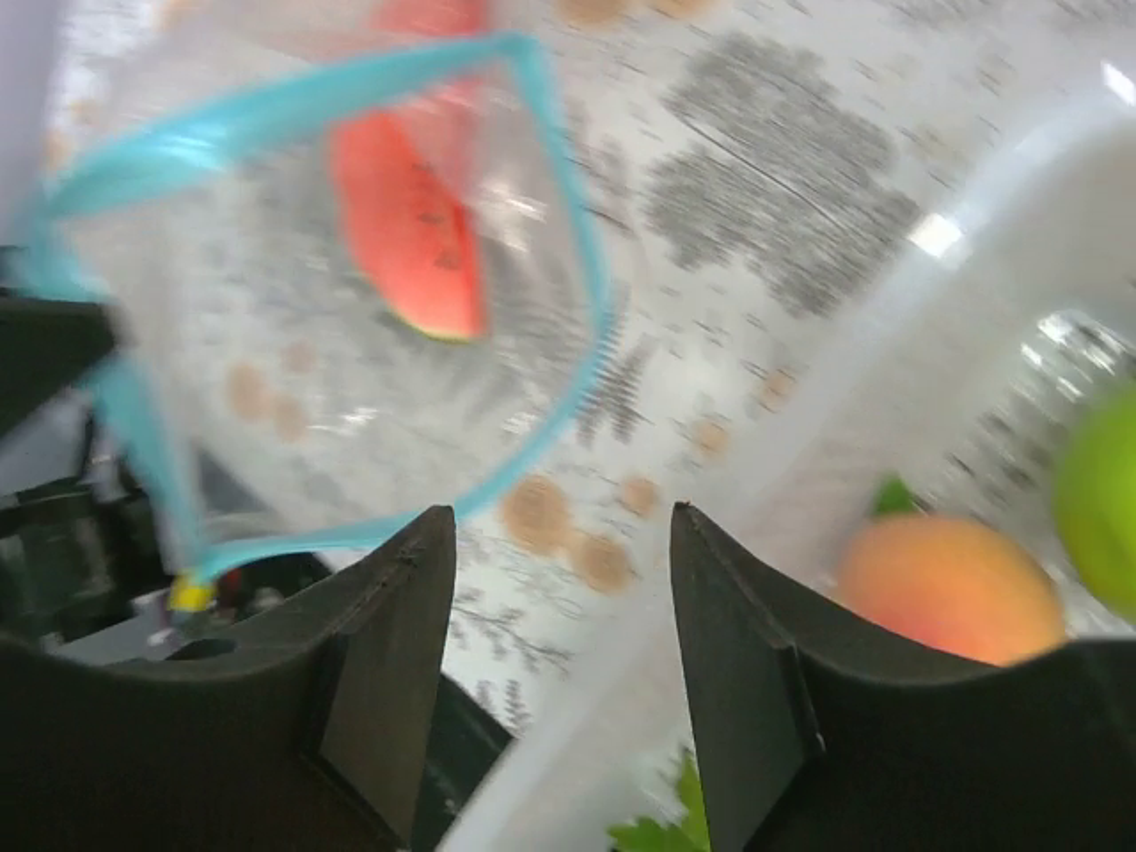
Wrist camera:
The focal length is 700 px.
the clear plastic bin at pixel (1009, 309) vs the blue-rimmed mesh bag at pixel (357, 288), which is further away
the blue-rimmed mesh bag
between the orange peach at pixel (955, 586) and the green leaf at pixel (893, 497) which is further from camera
the green leaf
